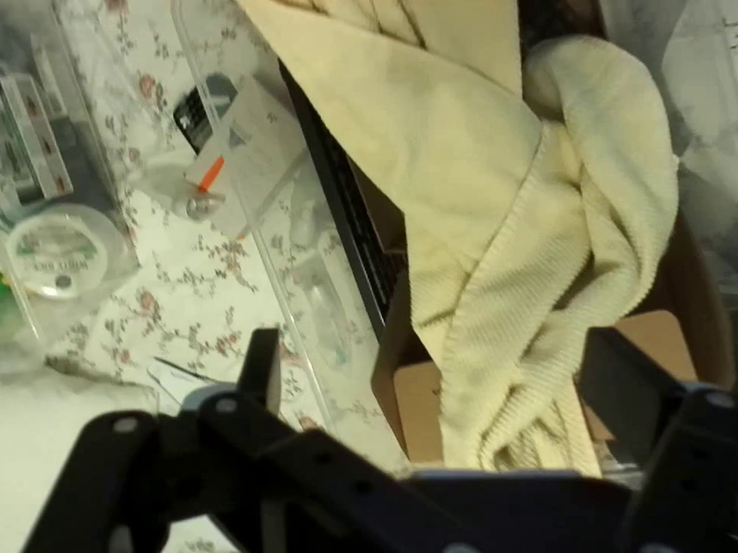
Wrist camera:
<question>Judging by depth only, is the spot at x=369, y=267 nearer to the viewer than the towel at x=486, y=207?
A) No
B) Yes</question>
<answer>A</answer>
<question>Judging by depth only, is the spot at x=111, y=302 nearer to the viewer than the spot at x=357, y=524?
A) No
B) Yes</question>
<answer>A</answer>
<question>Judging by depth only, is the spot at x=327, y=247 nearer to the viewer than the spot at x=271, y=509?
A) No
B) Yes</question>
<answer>A</answer>
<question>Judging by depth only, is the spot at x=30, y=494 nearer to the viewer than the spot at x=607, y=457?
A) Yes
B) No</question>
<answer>B</answer>
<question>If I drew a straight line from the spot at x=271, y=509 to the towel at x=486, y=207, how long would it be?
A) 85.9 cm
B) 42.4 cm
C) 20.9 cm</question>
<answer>B</answer>
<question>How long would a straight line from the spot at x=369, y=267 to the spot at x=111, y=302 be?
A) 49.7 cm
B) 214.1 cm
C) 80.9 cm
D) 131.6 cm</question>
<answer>A</answer>
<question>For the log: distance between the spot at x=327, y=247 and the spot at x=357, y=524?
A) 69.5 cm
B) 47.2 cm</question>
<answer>A</answer>
